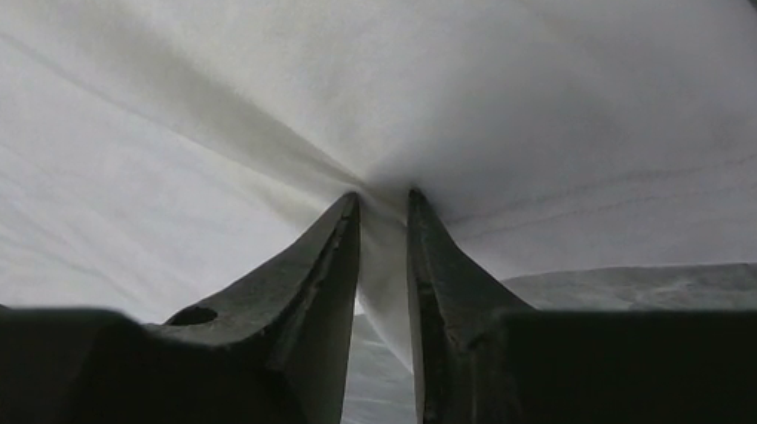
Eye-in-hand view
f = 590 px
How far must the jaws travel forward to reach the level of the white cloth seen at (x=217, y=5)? approx. 2.1cm
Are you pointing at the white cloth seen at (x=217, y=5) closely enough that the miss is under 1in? no
